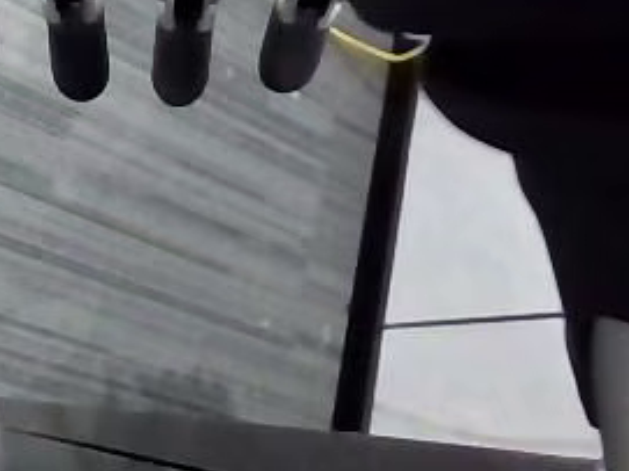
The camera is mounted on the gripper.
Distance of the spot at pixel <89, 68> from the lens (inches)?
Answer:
7.0
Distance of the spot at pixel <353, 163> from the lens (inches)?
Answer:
34.3
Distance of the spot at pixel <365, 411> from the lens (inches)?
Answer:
31.1
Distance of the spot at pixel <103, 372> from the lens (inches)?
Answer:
25.2
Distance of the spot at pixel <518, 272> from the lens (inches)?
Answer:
28.0
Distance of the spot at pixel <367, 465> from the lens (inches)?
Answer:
6.0
